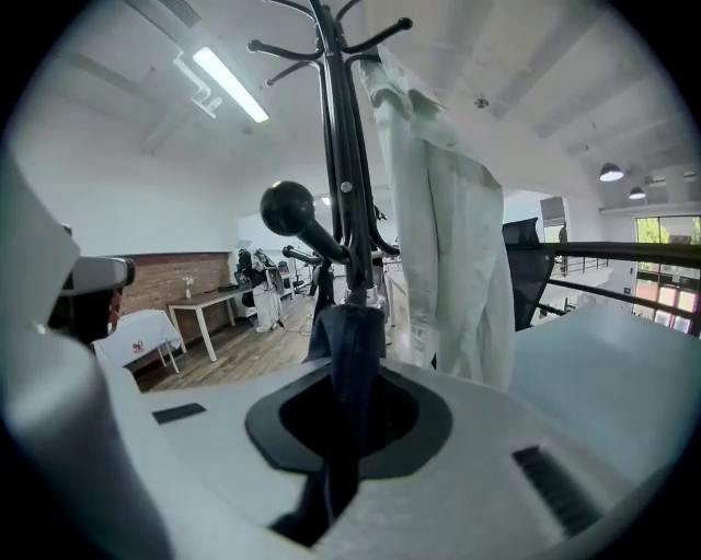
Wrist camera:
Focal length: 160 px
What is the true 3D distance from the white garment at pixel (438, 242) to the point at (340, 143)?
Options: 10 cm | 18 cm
18 cm

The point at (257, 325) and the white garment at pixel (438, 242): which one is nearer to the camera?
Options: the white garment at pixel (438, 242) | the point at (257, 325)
the white garment at pixel (438, 242)

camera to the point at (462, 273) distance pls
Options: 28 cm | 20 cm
20 cm

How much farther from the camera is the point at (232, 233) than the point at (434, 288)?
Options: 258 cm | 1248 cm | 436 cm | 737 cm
258 cm

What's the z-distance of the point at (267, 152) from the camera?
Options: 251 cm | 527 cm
251 cm

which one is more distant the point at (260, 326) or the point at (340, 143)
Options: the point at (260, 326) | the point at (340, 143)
the point at (260, 326)

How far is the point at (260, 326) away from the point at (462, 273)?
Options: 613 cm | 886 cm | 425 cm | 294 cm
294 cm

